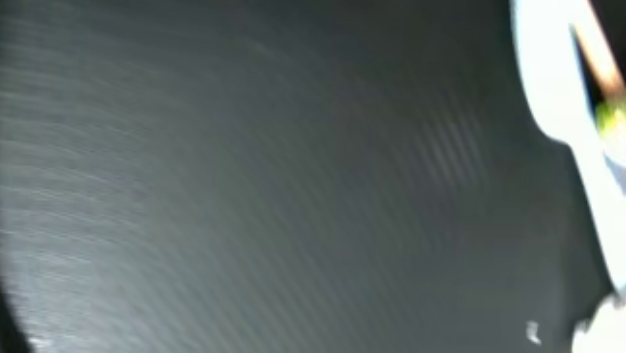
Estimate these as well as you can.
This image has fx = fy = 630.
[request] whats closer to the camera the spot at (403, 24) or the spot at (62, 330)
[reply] the spot at (62, 330)
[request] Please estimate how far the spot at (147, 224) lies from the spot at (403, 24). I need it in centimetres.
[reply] 10.7 cm
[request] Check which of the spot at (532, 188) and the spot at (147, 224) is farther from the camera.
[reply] the spot at (532, 188)
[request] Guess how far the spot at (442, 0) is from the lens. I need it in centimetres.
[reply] 22.2 cm
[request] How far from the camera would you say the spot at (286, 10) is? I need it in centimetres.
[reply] 19.6 cm
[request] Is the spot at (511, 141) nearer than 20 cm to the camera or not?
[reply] no
